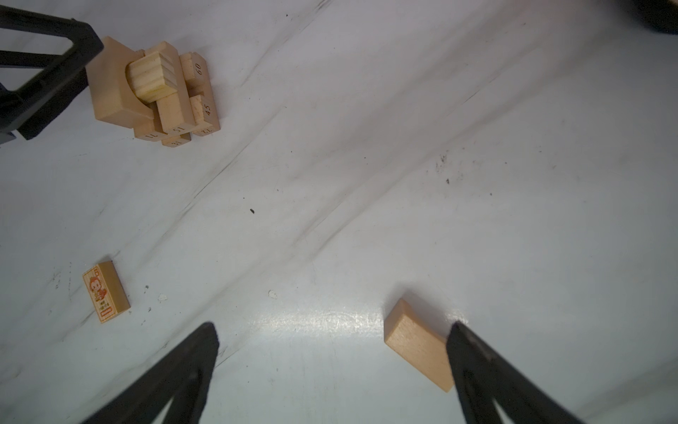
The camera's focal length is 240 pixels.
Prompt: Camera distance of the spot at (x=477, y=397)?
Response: It's roughly 0.078 metres from the lens.

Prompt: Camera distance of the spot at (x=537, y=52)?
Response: It's roughly 0.194 metres from the lens.

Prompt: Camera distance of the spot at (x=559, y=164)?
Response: It's roughly 0.192 metres from the lens.

